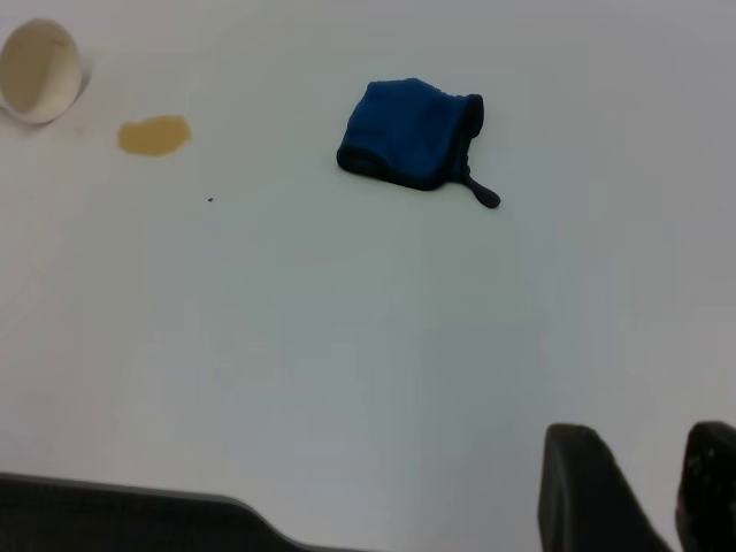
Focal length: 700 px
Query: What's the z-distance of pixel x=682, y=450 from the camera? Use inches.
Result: approximately 18.8 in
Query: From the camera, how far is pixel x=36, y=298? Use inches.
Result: approximately 21.5 in
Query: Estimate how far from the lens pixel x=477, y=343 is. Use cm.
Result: approximately 52.2 cm
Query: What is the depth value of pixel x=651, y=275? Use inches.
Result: approximately 21.8 in
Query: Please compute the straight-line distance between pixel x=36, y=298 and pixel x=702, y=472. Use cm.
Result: approximately 52.6 cm
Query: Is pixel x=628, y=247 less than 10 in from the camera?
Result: no
